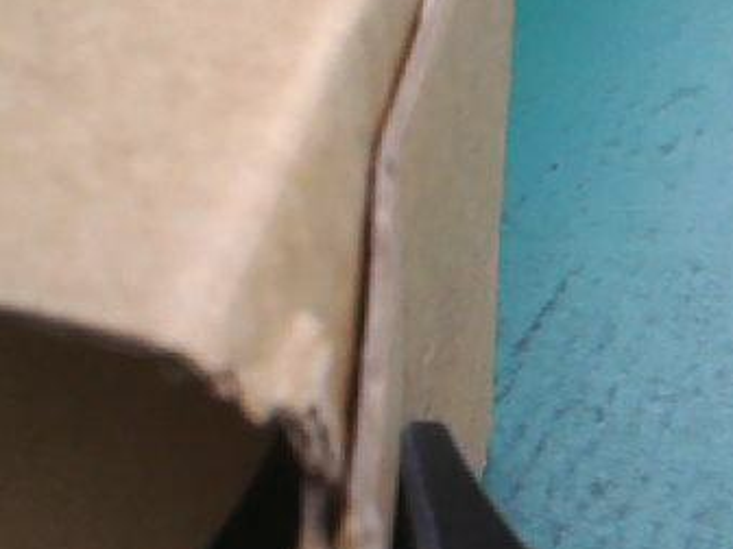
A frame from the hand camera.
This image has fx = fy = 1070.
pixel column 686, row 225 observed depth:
0.301m
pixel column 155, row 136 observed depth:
0.084m
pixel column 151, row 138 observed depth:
0.084m
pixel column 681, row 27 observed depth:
0.335m
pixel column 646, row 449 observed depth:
0.273m
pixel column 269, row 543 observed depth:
0.093m
